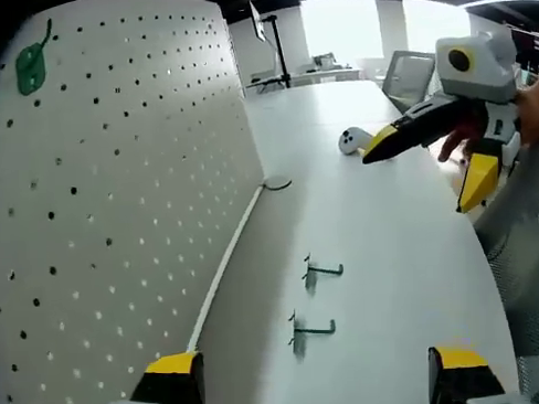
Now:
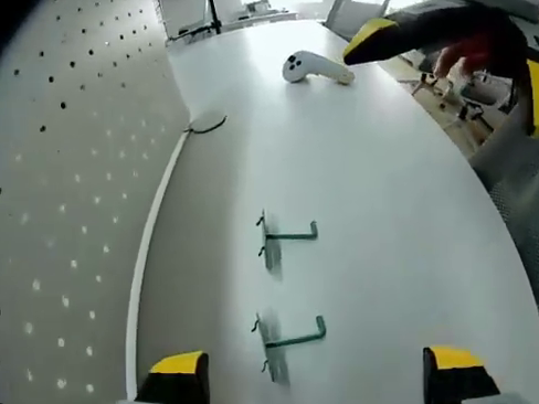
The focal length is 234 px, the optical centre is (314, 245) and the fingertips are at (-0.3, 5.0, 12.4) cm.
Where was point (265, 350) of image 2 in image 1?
[294, 332]
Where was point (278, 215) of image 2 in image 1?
[319, 257]
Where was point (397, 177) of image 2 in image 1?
[408, 238]
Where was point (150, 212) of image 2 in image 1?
[227, 249]
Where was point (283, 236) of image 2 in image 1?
[319, 270]
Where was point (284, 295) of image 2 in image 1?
[314, 304]
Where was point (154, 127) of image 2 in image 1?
[232, 172]
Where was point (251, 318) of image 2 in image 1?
[289, 314]
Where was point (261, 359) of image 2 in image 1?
[289, 336]
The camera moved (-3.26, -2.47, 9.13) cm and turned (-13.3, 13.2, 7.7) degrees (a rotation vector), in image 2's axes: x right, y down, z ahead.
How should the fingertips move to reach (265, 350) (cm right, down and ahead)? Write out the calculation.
Same point in image 1: (294, 332)
Lens distortion: small
Corrected for the turn = (294, 332) rotated by (13.3, -13.2, -7.7) degrees = (249, 282)
Disparity in y = 282 - 350 = -68 px
Pixels from centre = 282 - 245 = 37 px
Depth = (focal length · move down - pixels from centre · move ahead) / disparity = (234 · (-2.47) - 37 · 9.13) / (-68) = (-577.98 - 337.81) / (-68) = -915.79 / (-68) = 13.5 cm
Right of the camera ≈ -3.1 cm
Down from the camera ≈ 6.6 cm
From the fingertips = (right, down, depth) - fingertips = (-3.1, 6.6, 13.5) - (-0.3, 5.0, 12.4) = (-2.8, 1.6, 1.1) cm
Between the fingers? maybe
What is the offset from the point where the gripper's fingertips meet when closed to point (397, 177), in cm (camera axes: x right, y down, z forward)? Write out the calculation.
Same point in image 1: (408, 238)
Lens distortion: small
Corrected for the turn = (408, 238) rotated by (13.3, -13.2, -7.7) degrees = (347, 175)
Disparity in x = 347 - 397 = -50 px
Pixels from centre = 347 - 314 = 33 px
Depth = (focal length · move right - pixels from centre · move ahead) / disparity = (234 · (-3.26) - 33 · 9.13) / (-50) = (-762.84 - 301.29) / (-50) = -1064.13 / (-50) = 21.3 cm
Right of the camera ≈ 8.1 cm
Down from the camera ≈ -6.7 cm
From the fingertips = (right, down, depth) - fingertips = (8.1, -6.7, 21.3) - (-0.3, 5.0, 12.4) = (8.4, -11.7, 8.9) cm
Between the fingers? no
